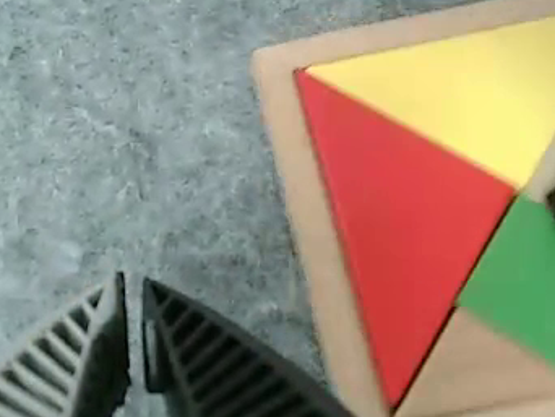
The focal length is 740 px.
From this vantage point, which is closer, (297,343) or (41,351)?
(41,351)

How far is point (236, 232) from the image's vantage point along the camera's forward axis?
0.627 feet

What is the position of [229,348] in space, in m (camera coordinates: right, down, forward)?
(-0.007, 0.021, 0.110)

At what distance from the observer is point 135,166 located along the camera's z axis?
193 millimetres

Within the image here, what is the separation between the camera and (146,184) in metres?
0.19

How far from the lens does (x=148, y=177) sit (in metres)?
0.19

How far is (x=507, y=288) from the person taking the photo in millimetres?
189

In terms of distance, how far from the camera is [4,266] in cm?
18.1

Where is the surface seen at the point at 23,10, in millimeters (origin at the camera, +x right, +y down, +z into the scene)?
(-72, -56, 203)

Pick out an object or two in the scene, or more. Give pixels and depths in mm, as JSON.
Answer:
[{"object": "green square", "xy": [549, 284], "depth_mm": 189}]

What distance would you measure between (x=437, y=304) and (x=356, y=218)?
1.12 inches

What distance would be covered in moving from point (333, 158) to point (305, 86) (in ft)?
0.07

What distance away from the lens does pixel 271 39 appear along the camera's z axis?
0.21 m

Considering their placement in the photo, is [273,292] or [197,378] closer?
[197,378]

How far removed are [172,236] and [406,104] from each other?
7.2 cm

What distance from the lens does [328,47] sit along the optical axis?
0.20 metres

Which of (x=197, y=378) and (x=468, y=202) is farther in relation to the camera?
(x=468, y=202)

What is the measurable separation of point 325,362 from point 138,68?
9.3 cm
